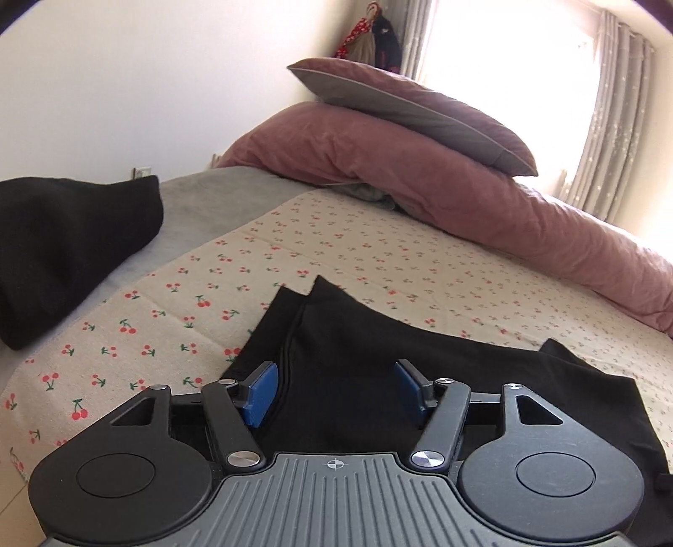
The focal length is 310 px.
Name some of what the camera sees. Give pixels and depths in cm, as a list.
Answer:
- pink duvet (462, 211): 59.9 cm
- pink-grey pillow (403, 109): 64.6 cm

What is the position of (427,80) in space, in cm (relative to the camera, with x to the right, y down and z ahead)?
(68.5, -161.6, 195.8)

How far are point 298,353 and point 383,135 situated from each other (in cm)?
56.6

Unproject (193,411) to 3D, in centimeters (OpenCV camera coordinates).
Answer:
(-4.6, 3.8, 8.7)

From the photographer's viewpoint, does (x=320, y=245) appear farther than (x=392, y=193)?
No

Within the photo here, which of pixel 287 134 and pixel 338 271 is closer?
pixel 338 271

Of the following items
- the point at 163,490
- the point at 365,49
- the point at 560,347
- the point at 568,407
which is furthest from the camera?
the point at 365,49

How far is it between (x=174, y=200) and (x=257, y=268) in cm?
22.5

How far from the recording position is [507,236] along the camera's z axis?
0.590 metres

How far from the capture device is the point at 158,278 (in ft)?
0.861

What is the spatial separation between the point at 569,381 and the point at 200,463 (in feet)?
1.089

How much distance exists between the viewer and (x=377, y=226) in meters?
0.539

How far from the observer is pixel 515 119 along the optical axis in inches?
73.99

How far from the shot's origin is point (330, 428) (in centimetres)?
17.4

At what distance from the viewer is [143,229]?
0.286 metres

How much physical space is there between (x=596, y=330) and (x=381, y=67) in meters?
2.214

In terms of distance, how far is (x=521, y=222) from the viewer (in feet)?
1.875

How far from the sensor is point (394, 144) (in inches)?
23.85
